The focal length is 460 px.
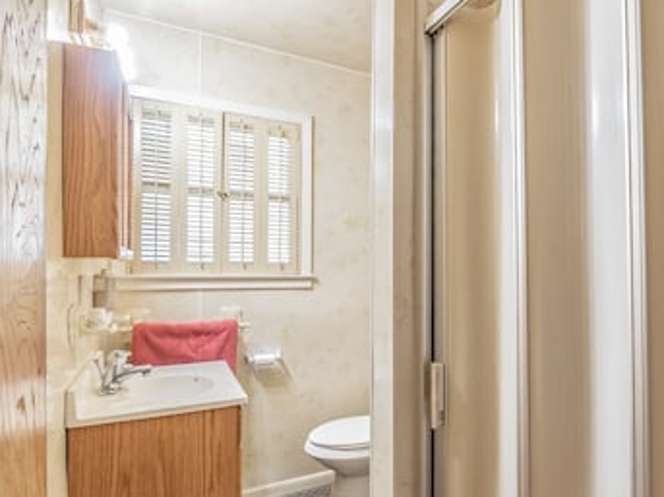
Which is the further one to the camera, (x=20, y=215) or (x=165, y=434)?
(x=165, y=434)

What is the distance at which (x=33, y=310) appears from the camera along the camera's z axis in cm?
61

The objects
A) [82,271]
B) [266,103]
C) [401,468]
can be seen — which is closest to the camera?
[401,468]

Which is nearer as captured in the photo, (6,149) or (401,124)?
(6,149)

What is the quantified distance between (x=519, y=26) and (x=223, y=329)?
1.94 meters

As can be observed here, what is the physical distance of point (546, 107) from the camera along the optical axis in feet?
2.62

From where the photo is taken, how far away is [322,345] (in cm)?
269

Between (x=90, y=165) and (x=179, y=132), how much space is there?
3.44ft

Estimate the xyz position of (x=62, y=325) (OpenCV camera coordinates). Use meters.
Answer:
(-0.75, 0.23, 1.43)

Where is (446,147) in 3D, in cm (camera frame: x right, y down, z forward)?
(27, -22, 102)

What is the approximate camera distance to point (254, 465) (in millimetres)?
2489

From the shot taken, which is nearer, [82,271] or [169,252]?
[82,271]

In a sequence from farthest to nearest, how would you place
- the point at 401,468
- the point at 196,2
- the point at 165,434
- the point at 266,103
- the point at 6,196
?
the point at 266,103, the point at 196,2, the point at 165,434, the point at 401,468, the point at 6,196

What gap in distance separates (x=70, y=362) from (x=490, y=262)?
1396 mm

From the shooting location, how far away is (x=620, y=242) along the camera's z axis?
0.65m

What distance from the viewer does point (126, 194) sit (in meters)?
1.84

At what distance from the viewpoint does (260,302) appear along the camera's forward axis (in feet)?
8.43

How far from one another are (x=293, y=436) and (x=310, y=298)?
77cm

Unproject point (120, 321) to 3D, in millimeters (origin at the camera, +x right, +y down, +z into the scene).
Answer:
(-929, 343, 2239)

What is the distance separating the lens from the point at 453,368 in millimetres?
978

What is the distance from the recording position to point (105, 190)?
1473 mm

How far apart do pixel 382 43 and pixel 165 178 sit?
5.38 ft

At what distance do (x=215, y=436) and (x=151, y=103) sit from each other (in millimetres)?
1648
